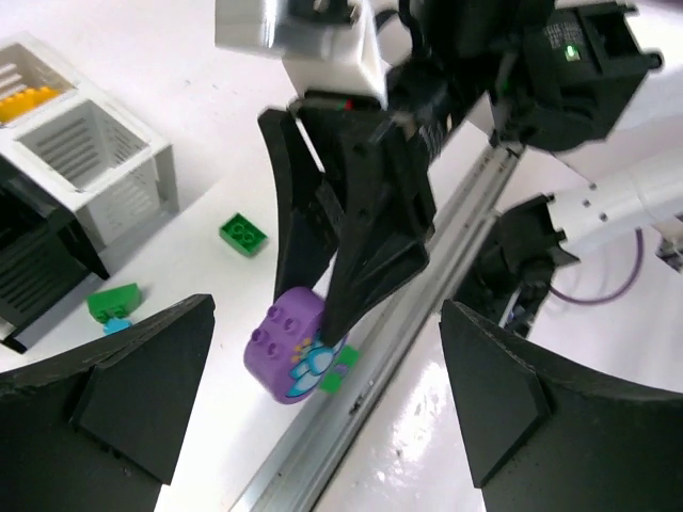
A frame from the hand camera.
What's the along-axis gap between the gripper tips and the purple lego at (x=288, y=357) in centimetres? 2.0
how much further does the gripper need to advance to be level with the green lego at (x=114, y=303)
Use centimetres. 14.5
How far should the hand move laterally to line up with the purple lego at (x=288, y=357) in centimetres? 2.3 left
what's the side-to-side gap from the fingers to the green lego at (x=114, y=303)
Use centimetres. 22.0 left
